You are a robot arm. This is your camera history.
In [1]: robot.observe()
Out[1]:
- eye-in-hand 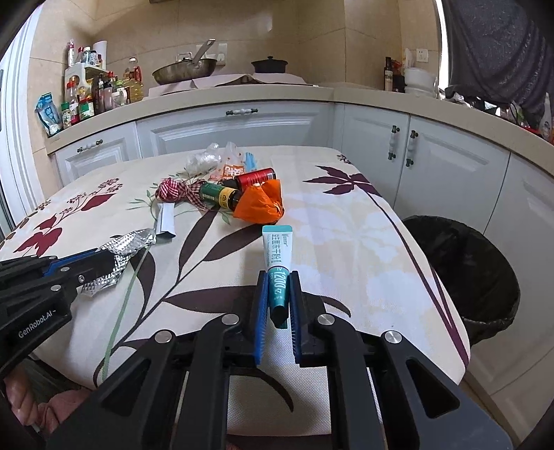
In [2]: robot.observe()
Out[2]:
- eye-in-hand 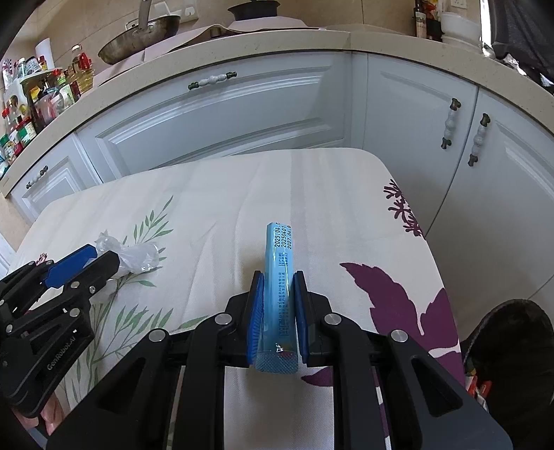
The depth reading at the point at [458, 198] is 36.7 centimetres.
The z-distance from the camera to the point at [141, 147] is 46.4 centimetres.
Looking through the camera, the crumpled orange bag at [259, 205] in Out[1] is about 18.9 centimetres away.
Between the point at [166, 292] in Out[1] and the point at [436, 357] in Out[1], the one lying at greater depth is the point at [166, 292] in Out[1].
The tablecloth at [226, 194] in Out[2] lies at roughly 21.3 centimetres from the camera.
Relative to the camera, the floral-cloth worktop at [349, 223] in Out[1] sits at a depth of 21.4 centimetres.
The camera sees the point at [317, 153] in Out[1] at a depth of 44.7 centimetres.
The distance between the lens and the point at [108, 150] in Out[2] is 42.3 centimetres.
